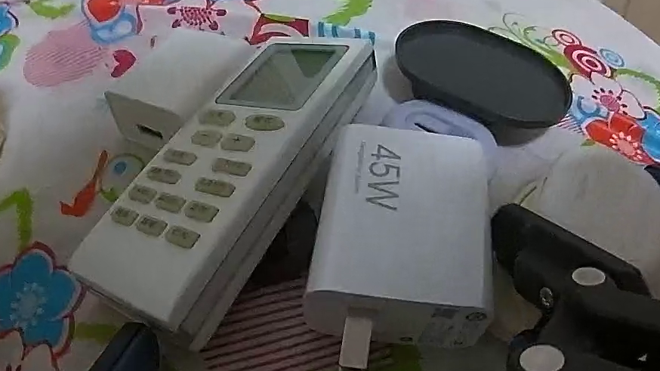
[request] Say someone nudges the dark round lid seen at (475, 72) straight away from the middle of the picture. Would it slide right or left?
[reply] Right.
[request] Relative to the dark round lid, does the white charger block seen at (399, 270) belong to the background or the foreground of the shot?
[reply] The foreground.
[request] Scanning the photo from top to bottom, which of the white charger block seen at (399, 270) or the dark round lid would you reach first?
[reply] The dark round lid.
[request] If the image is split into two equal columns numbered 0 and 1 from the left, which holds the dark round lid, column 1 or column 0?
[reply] Column 1.
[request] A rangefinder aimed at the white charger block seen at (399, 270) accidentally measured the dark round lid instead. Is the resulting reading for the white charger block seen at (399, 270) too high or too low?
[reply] Too high.
